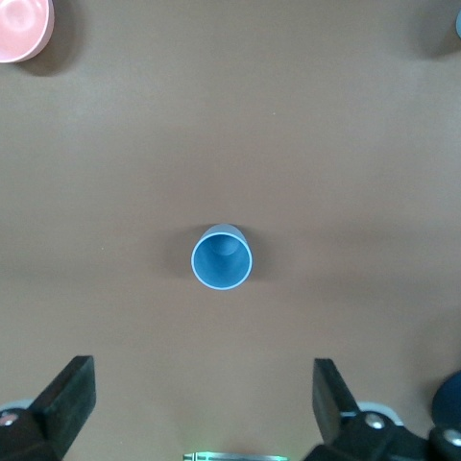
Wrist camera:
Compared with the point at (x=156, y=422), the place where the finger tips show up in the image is higher.
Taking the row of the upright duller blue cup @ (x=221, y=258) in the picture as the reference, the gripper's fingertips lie below it.
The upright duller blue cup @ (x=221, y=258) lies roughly 41.3 cm from the fingertips.
